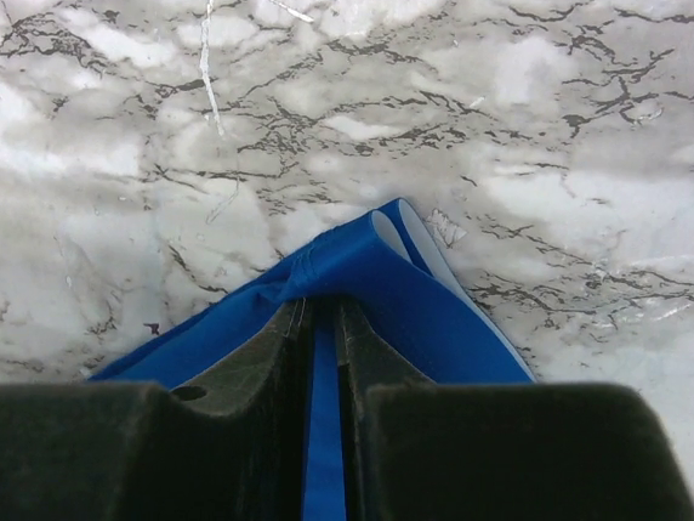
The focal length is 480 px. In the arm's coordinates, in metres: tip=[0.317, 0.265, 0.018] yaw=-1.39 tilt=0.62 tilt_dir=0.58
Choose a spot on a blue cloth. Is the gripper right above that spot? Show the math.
Blue cloth: at (381, 258)
Spot straight below the gripper: (324, 305)
Gap right in the picture ≈ 0.020 m
Gap up in the picture ≈ 0.022 m
Picture right, in the arm's axes = (cos(yaw), sin(yaw)) = (cos(-1.39), sin(-1.39)) = (0.180, -0.984)
Picture up, in the arm's axes = (-sin(yaw), cos(yaw)) = (0.984, 0.180)
Move = gap right * picture right + gap up * picture up = 0.020 * (0.180, -0.984) + 0.022 * (0.984, 0.180) = (0.025, -0.016) m
Goal = tip + move = (0.317, 0.265) + (0.025, -0.016) = (0.342, 0.249) m
Length of the move = sqrt(0.025^2 + (-0.016)^2) = 0.030 m
Lined up (within 0.02 m)? 0.030 >= 0.02, so no
